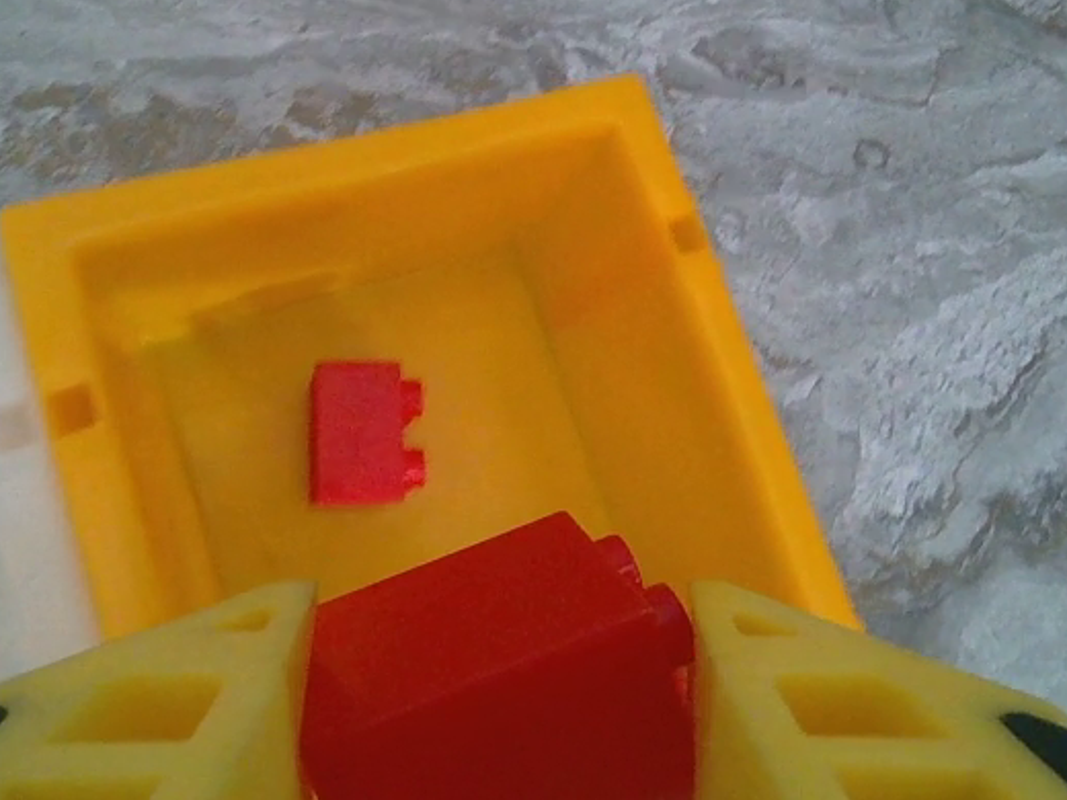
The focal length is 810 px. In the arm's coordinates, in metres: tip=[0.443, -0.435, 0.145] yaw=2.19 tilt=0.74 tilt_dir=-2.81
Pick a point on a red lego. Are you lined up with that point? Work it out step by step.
Red lego: at (499, 667)
Spot straight below the gripper: (499, 632)
Offset right in the image ≈ -0.004 m
Offset up in the image ≈ -0.002 m
Image right, in the arm's axes = (cos(yaw), sin(yaw)) = (cos(2.19), sin(2.19)) = (-0.580, 0.814)
Image up, in the arm's axes = (-sin(yaw), cos(yaw)) = (-0.814, -0.580)
Move = offset right × image right + offset up × image up = -0.004 × (-0.580, 0.814) + (-0.002) × (-0.814, -0.580) = (0.004, -0.002) m
New position = tip + move = (0.443, -0.435) + (0.004, -0.002) = (0.447, -0.437) m
Length of the move = √(0.004² + (-0.002)²) = 0.004 m
Lined up (within 0.02 m)? 0.004 < 0.02, so yes
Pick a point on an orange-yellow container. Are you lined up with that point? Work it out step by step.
Orange-yellow container: at (725, 351)
Spot straight below the gripper: (499, 632)
Offset right in the image ≈ 0.054 m
Offset up in the image ≈ 0.045 m
Image right, in the arm's axes = (cos(yaw), sin(yaw)) = (cos(2.19), sin(2.19)) = (-0.580, 0.814)
Image up, in the arm's axes = (-sin(yaw), cos(yaw)) = (-0.814, -0.580)
Move = offset right × image right + offset up × image up = 0.054 × (-0.580, 0.814) + 0.045 × (-0.814, -0.580) = (-0.068, 0.018) m
New position = tip + move = (0.443, -0.435) + (-0.068, 0.018) = (0.375, -0.417) m
Length of the move = √((-0.068)² + 0.018²) = 0.070 m
Lined up (within 0.02 m)? 0.070 ≥ 0.02, so no
